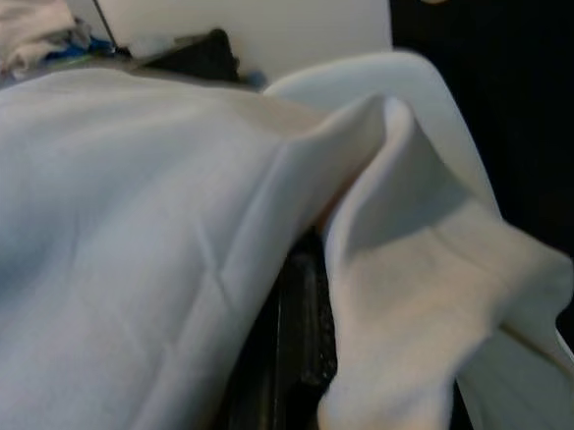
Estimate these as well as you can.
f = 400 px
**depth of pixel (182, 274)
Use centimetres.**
Around 6.5 centimetres.

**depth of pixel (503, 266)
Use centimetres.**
Around 8.6 centimetres.

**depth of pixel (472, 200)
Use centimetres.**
Around 11.2 centimetres.

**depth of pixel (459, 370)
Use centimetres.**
Around 6.2 centimetres.

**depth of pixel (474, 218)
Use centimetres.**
Around 10.4 centimetres.

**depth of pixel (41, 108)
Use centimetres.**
Around 9.9 centimetres.

